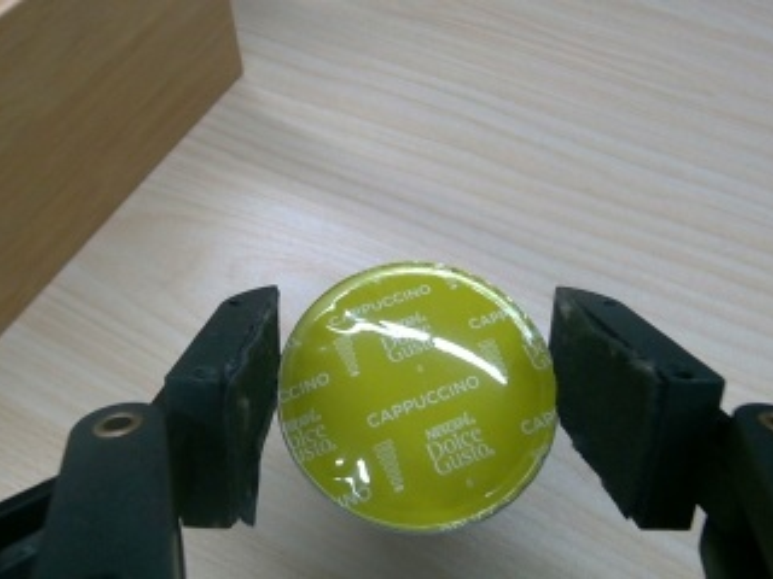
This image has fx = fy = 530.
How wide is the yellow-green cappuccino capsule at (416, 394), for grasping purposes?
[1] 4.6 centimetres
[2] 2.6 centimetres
1
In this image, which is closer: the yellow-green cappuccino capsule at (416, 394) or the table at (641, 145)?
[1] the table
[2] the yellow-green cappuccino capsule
2
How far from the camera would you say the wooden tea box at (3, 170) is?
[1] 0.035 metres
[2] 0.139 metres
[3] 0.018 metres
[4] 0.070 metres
2
